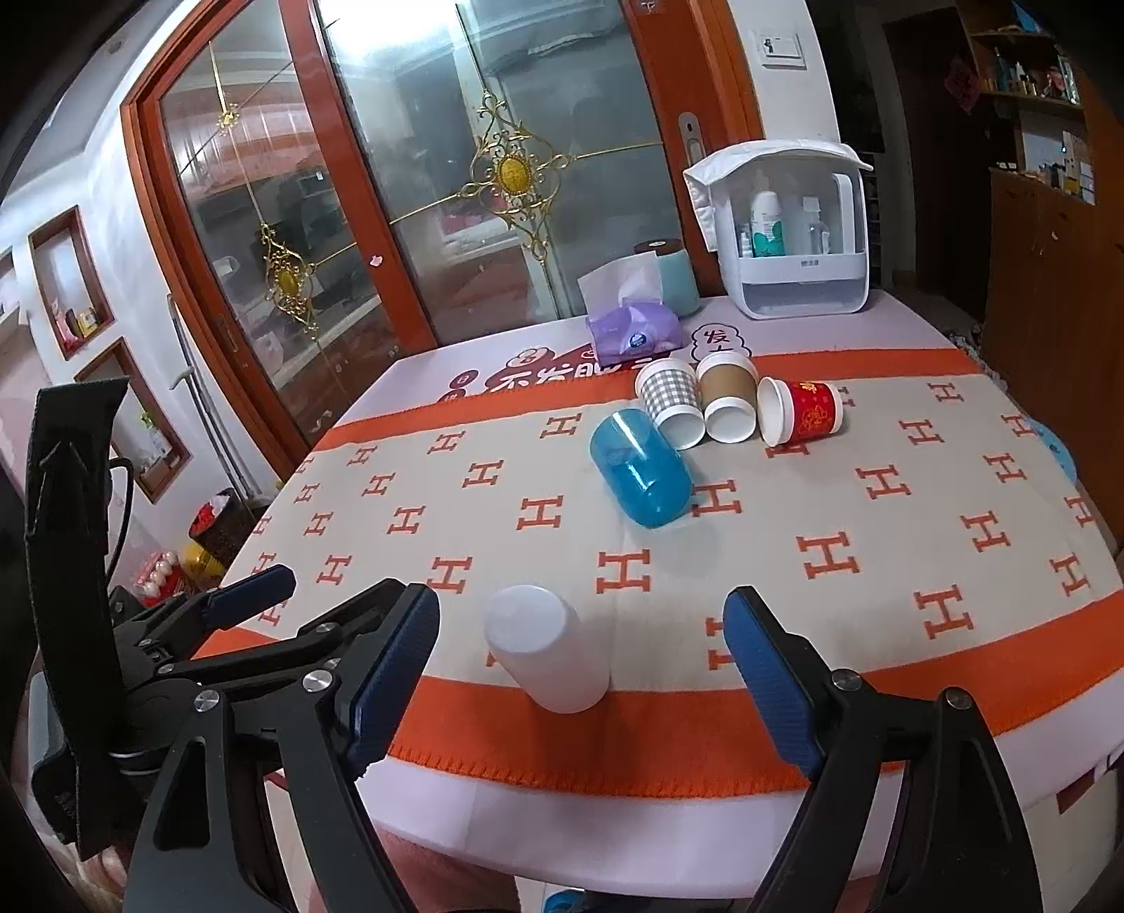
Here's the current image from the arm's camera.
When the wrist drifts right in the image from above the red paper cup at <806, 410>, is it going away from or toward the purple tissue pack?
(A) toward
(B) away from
(B)
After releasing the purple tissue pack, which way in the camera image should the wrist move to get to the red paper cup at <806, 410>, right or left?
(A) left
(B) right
(B)
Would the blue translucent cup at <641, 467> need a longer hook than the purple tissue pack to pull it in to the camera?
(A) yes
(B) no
(B)
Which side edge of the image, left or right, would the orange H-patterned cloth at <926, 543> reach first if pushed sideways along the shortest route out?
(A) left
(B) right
(B)
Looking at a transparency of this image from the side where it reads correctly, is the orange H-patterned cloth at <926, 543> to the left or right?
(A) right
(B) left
(A)
